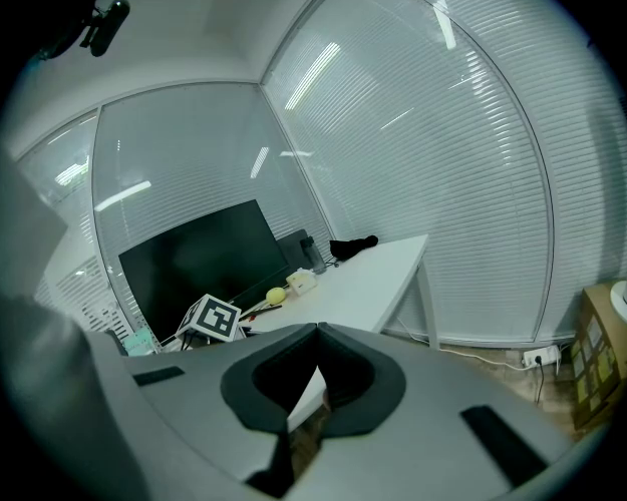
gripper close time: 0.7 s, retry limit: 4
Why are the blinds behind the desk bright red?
The blinds behind the desk aren't red; they are a pale white or grey.

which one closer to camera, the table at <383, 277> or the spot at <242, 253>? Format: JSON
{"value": "table at <383, 277>"}

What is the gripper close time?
0.7 s

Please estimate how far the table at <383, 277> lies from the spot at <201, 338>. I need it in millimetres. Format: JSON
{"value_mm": 470}

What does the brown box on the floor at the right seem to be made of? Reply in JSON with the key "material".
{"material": "cardboard"}

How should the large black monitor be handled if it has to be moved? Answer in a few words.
Hold by its frame, not the screen

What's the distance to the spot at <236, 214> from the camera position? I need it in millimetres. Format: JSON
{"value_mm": 604}

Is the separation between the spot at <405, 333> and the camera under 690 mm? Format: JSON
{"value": false}

